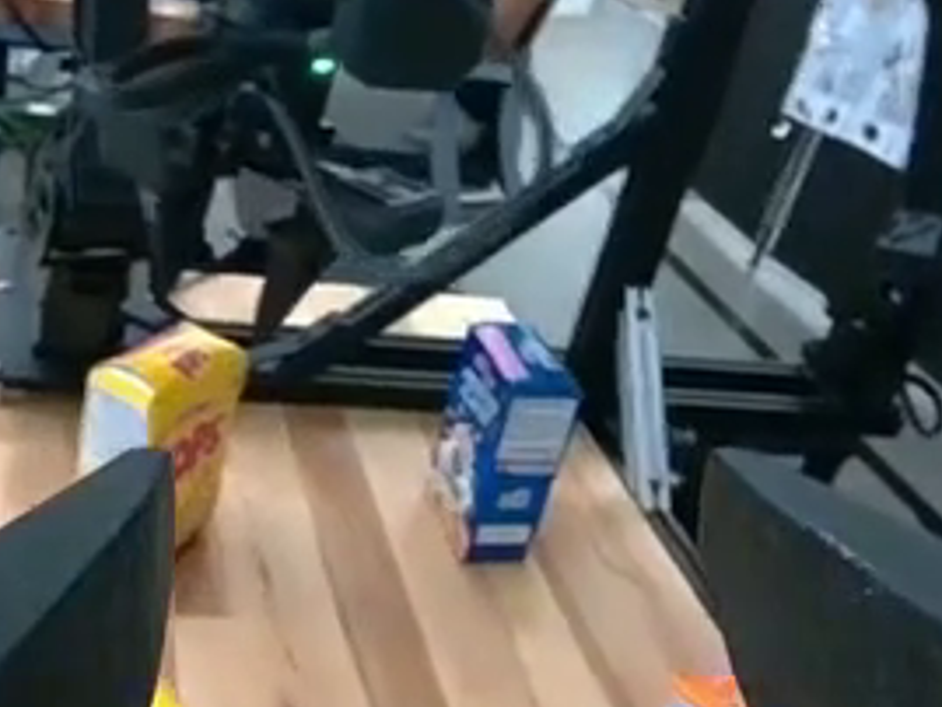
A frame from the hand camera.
1. How long would the blue box near (x=509, y=407) be if I held it up to a ruler?
(A) 23.6 cm
(B) 8.2 cm
(C) 13.9 cm
(D) 4.8 cm
C
2. Depth to the blue box near (x=509, y=407), please.
(A) 61.7 cm
(B) 114.9 cm
A
